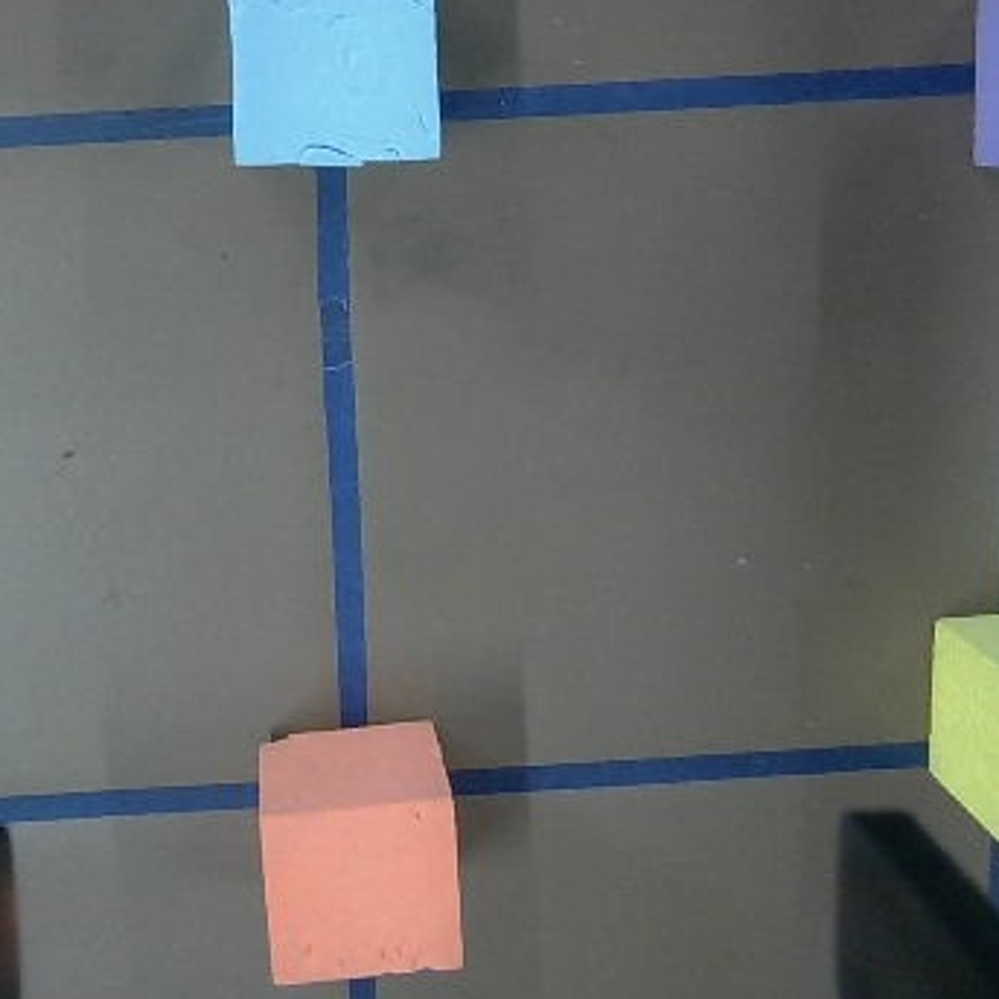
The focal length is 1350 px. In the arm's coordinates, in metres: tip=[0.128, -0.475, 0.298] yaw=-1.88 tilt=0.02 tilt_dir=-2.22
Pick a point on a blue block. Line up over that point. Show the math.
Blue block: at (333, 24)
Where the gripper would land: (334, 425)
Error right in the image ≈ 0.000 m
Error up in the image ≈ 0.125 m
Image right, in the arm's axes = (cos(yaw), sin(yaw)) = (cos(-1.88), sin(-1.88)) = (-0.304, -0.953)
Image up, in the arm's axes = (-sin(yaw), cos(yaw)) = (0.953, -0.304)
Move = error right · image right + error up · image up = 0.000 · (-0.304, -0.953) + 0.125 · (0.953, -0.304) = (0.119, -0.038) m
Goal = tip + move = (0.128, -0.475) + (0.119, -0.038) = (0.247, -0.513) m
Distance to move = √(0.119² + (-0.038)²) = 0.125 m
Lined up already (within 0.02 m)? 0.125 ≥ 0.02, so no
